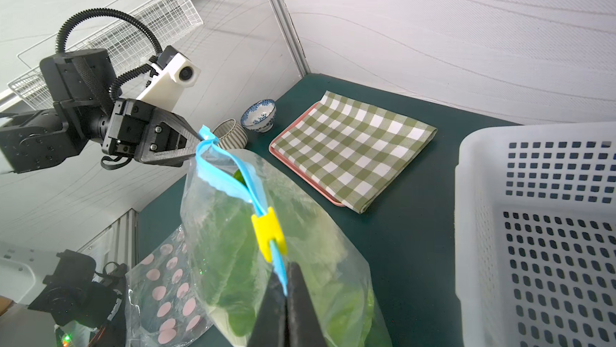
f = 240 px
Relative to the camera, the white basket at 536,176 sits at a depth of 0.300 meters.
Lining my fingers up with the white basket at 536,176 takes a sideways move of 0.318 meters right.
